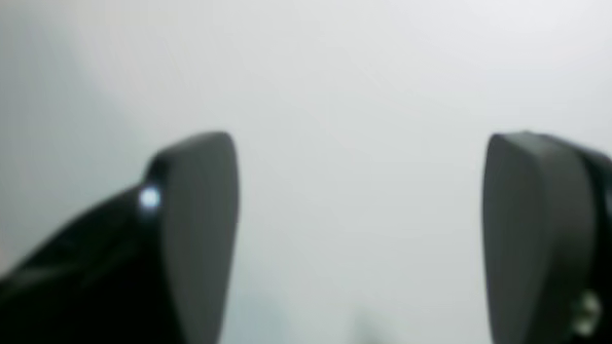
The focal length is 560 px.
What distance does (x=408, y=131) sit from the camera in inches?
8.96

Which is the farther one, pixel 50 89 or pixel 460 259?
pixel 50 89

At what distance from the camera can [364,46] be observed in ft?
0.785

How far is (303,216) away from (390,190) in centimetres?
4.5

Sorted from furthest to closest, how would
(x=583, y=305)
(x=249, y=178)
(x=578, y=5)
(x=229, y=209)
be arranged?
1. (x=249, y=178)
2. (x=578, y=5)
3. (x=229, y=209)
4. (x=583, y=305)

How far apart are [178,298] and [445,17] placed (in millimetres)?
172

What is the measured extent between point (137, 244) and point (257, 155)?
0.625ft

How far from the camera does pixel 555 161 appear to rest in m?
0.079

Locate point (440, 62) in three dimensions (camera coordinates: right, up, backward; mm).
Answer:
(54, 43, -220)

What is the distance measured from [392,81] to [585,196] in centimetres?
16.2

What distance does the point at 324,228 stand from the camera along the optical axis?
249mm

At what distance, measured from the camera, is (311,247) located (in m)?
0.253

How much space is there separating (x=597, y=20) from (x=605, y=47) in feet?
0.034

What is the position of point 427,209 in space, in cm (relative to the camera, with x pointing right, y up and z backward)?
(4.9, -1.6, -22.2)

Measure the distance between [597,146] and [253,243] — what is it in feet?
0.517

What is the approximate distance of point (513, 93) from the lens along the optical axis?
8.02 inches

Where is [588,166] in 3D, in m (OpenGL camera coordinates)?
(0.041, 0.001, -0.078)

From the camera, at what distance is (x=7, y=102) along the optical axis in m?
0.362

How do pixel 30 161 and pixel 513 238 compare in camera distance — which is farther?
pixel 30 161

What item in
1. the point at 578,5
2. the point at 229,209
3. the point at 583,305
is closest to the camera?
the point at 583,305

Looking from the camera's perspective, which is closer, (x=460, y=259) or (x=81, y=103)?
(x=460, y=259)

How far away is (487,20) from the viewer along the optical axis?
0.210 metres

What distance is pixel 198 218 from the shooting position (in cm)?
9.5
